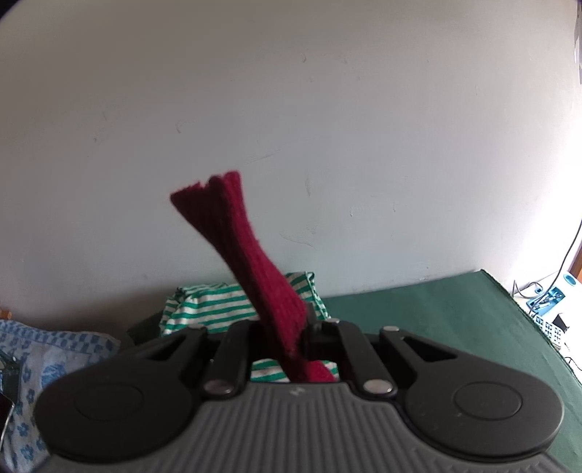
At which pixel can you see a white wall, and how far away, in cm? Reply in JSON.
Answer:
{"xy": [291, 109], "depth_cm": 32.6}

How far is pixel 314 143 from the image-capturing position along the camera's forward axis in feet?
1.17

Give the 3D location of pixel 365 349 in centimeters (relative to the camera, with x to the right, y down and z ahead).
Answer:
(2.0, 3.3, 7.7)

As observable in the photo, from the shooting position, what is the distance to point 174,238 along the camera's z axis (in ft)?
1.27

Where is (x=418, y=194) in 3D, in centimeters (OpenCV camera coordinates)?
(20.7, -8.3, 43.3)

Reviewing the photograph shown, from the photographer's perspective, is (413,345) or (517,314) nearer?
(413,345)

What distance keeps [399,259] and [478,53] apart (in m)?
0.43

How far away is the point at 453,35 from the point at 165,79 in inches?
17.23

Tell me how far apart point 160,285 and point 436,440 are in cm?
47.3

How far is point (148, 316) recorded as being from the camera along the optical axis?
1.487 feet

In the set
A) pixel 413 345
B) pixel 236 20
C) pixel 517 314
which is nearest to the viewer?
pixel 413 345

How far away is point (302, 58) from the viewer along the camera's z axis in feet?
0.95

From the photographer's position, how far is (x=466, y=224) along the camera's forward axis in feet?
1.62

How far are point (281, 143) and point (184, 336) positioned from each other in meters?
0.31

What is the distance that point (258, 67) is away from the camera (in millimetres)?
287

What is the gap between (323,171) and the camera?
0.38 m

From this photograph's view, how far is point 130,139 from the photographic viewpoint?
29.7 cm

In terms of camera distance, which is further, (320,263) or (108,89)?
(320,263)
